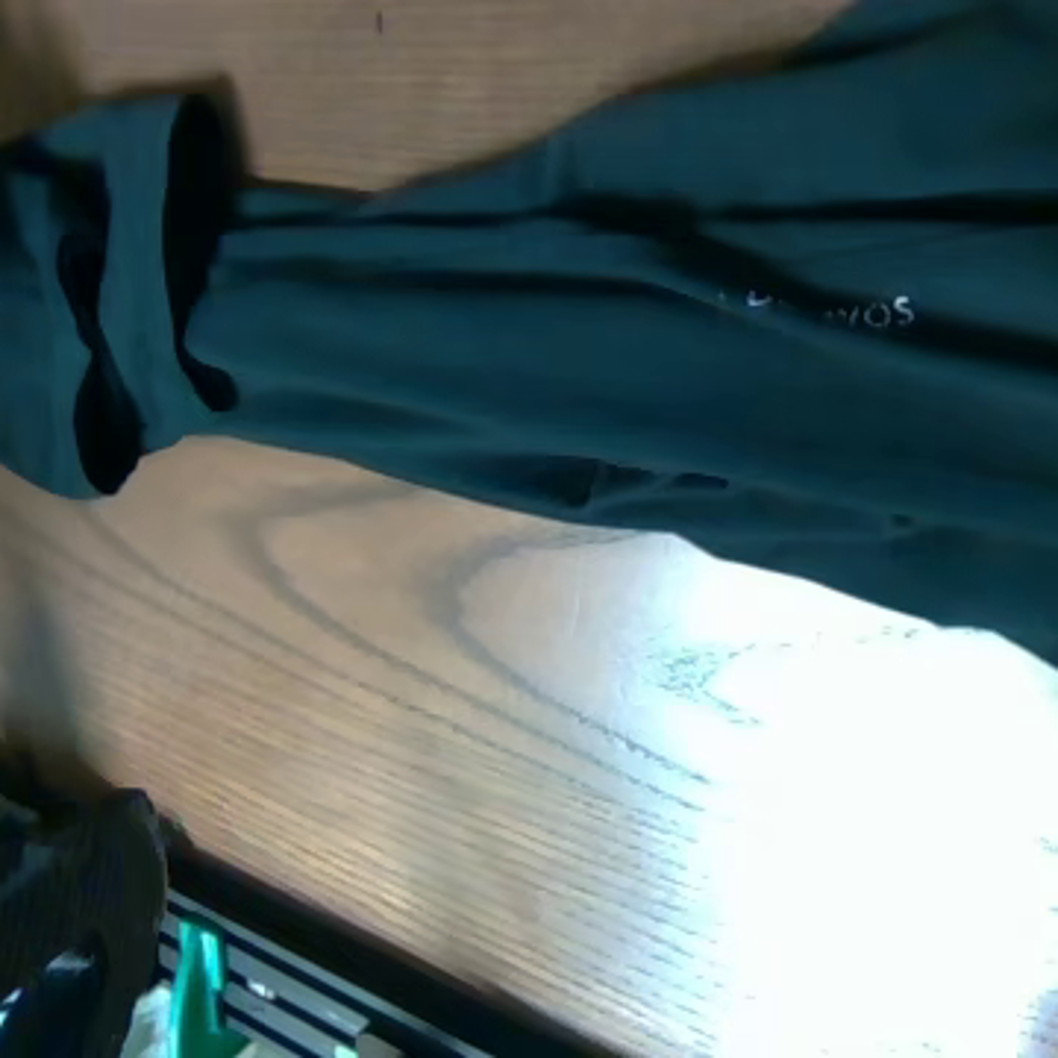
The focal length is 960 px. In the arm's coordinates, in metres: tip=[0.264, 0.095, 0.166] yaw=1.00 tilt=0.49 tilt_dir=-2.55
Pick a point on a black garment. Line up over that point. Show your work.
Black garment: pixel (1015, 312)
Spot straight below the gripper: (920, 527)
Error right in the image: about 0.017 m
Error up in the image: about 0.053 m
Image right, in the arm's axes = (cos(yaw), sin(yaw)) = (cos(1.00), sin(1.00)) = (0.540, 0.841)
Image up, in the arm's axes = (-sin(yaw), cos(yaw)) = (-0.841, 0.540)
Move = error right * image right + error up * image up = 0.017 * (0.540, 0.841) + 0.053 * (-0.841, 0.540) = (-0.035, 0.043) m
New position = tip + move = (0.264, 0.095) + (-0.035, 0.043) = (0.229, 0.138) m
Length of the move = sqrt((-0.035)^2 + 0.043^2) = 0.055 m
Lined up to begin with (within 0.02 m)? 0.055 >= 0.02, so no
